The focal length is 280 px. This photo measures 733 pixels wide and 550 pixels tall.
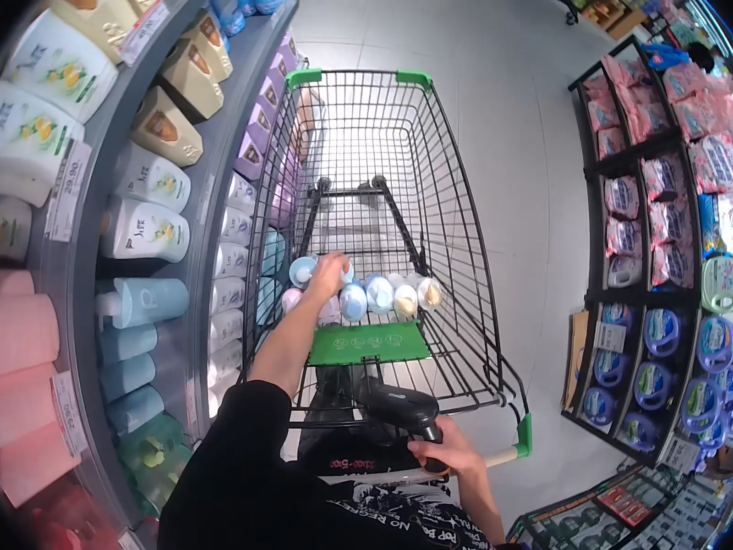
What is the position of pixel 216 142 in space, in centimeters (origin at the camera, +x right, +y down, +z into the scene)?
(-32.0, -28.0, 48.6)

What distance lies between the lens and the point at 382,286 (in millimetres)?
651

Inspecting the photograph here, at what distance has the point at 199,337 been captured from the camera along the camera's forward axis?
1.579 feet

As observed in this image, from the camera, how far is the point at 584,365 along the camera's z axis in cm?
124.2

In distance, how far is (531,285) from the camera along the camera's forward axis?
132.2 cm

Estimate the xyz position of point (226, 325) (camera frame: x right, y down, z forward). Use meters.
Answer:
(-0.374, 0.132, 0.677)

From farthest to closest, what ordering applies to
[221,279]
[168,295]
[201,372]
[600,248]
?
[600,248] → [221,279] → [201,372] → [168,295]

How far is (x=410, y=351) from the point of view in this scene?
0.585 meters

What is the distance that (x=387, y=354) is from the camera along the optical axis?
0.577m

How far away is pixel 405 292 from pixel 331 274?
206mm

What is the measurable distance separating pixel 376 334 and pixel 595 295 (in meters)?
1.470

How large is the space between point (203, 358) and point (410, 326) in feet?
1.615

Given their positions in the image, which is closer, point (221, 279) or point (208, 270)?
point (208, 270)

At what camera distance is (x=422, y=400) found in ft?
1.129

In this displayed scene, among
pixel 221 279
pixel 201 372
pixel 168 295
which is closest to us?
pixel 168 295

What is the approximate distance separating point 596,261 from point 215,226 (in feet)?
6.092

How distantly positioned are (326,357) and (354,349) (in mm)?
69

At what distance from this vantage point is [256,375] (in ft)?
1.024

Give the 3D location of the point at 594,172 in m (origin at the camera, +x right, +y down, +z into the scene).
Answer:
(1.420, -0.653, 1.245)

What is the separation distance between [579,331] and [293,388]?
166.9 cm

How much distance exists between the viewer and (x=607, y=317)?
114.1cm

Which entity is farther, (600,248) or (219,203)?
(600,248)
